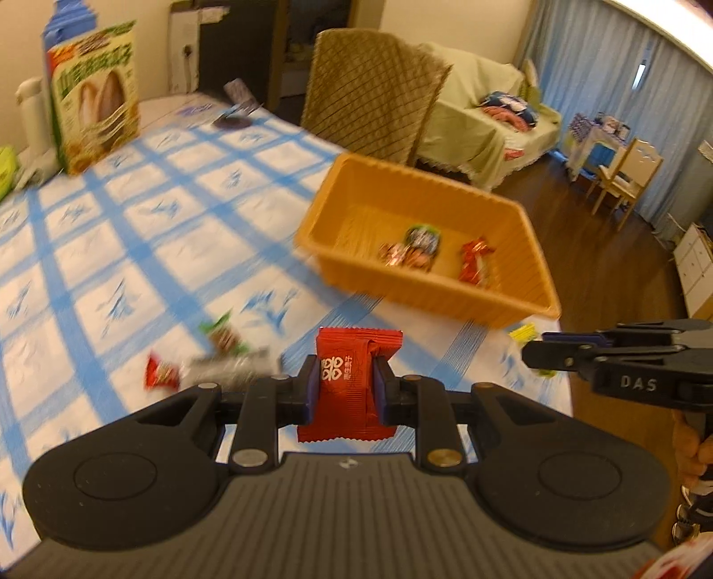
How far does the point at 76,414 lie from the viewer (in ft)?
0.645

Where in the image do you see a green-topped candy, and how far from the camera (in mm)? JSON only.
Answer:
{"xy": [221, 334], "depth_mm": 264}

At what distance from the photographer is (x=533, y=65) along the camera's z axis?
314.2cm

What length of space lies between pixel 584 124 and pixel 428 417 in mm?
4026

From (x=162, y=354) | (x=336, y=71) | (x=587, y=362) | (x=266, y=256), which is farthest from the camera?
(x=336, y=71)

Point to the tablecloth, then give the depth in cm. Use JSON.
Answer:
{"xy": [133, 249], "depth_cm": 33.5}

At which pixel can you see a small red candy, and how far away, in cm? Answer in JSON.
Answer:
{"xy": [161, 375], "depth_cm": 22.5}

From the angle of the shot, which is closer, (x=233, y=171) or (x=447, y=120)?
(x=233, y=171)

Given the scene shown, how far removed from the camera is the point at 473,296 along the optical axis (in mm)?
284

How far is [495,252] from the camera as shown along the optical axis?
437mm

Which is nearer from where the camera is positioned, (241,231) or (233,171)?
(241,231)

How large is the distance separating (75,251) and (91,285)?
77 mm

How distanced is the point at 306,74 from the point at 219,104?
285.9 centimetres

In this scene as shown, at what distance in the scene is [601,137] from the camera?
242.4 cm

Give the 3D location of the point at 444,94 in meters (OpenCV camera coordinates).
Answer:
(0.650, -1.266, 1.918)

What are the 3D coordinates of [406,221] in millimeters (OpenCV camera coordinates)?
(80, -84, 453)

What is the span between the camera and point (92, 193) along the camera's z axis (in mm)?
395

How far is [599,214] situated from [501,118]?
1.474 metres

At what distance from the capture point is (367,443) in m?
0.241

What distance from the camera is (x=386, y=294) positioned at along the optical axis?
13.26 inches
